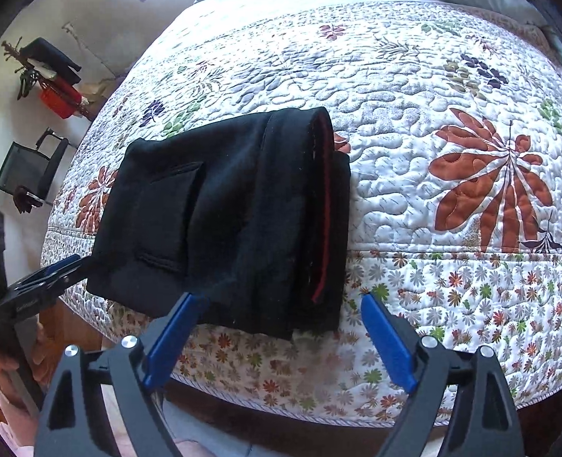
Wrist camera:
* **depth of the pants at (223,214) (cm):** 16.8
